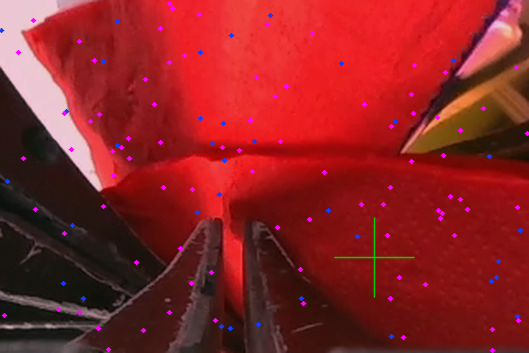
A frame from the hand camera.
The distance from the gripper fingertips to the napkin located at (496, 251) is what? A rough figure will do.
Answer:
approx 69 mm
